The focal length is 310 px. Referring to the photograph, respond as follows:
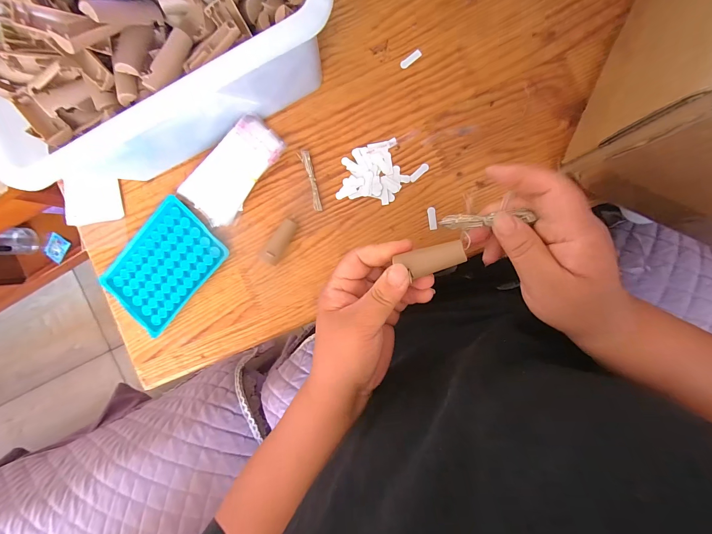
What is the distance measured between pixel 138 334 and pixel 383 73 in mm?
393

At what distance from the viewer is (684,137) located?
0.167 m

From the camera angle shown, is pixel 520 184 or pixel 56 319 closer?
pixel 520 184

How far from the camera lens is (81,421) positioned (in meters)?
1.101

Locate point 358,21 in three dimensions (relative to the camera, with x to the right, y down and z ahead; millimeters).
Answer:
(3, -246, 306)

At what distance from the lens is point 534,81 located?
0.960ft

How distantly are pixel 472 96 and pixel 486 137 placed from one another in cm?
4.3

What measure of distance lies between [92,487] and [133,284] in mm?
418

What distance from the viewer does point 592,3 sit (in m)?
0.281

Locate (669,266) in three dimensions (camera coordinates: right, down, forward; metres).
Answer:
(0.426, -0.001, 0.415)

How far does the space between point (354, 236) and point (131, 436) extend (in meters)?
0.562

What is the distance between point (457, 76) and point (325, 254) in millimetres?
220

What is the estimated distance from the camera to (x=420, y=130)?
306 millimetres

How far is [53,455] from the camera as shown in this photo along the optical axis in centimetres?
63.3

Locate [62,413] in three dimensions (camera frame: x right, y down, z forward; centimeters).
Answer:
(-101.6, 50.7, 105.8)

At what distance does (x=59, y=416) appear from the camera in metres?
1.050

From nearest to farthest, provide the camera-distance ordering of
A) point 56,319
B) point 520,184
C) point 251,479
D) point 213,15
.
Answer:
point 520,184 → point 213,15 → point 251,479 → point 56,319

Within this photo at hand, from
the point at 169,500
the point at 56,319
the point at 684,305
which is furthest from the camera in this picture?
the point at 56,319

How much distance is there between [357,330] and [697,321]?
1.598 ft

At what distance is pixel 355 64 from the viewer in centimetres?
30.9

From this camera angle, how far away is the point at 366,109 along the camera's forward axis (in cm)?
31.1

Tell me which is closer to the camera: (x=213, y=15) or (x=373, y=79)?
(x=213, y=15)
